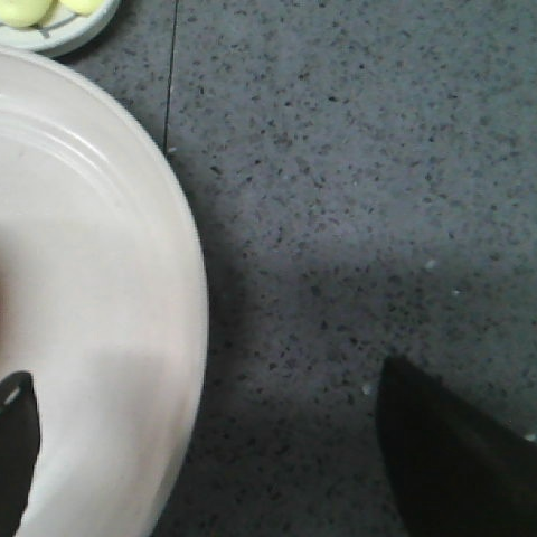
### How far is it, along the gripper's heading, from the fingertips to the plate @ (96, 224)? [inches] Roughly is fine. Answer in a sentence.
In the pointing direction, the distance still to close between the jaws and the plate @ (96, 224) is 3 in.

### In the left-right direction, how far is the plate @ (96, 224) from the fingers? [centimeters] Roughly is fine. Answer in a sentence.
Measured sideways from the fingers, the position of the plate @ (96, 224) is 4 cm left.

